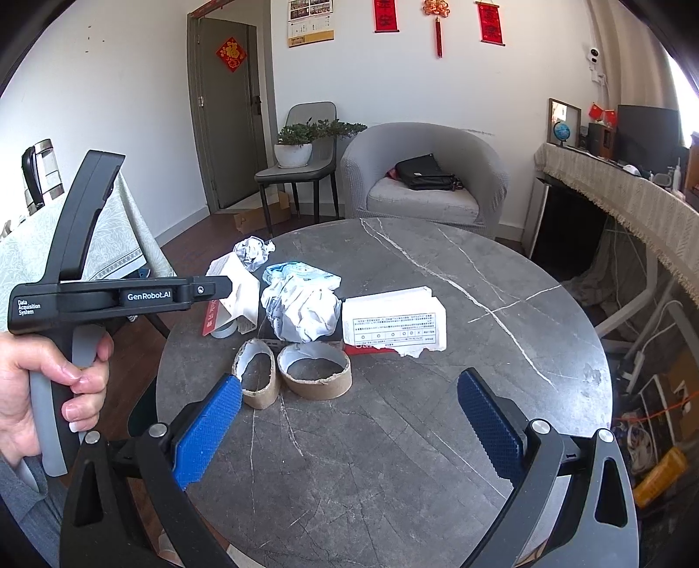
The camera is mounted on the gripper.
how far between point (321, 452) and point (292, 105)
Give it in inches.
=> 75.4
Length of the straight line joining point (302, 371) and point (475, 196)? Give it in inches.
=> 44.7
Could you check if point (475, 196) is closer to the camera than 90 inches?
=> Yes.
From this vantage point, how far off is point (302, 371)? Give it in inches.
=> 8.2
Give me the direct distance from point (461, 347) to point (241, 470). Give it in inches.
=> 7.9
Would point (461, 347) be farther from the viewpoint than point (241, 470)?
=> Yes.
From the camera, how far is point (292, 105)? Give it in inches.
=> 57.0
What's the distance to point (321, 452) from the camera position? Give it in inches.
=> 6.0
